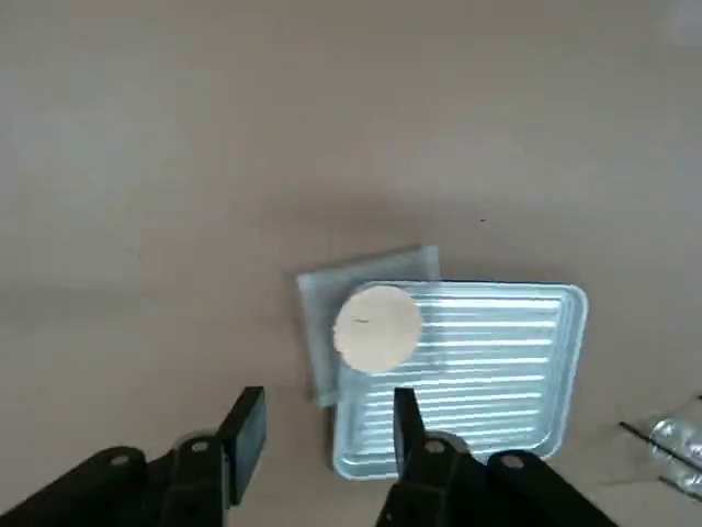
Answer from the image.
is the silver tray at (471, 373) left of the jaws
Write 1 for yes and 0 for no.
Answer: 0
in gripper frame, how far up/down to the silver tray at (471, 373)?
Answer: 8.9 cm down
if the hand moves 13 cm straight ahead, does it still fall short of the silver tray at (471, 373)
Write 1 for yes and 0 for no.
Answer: 1
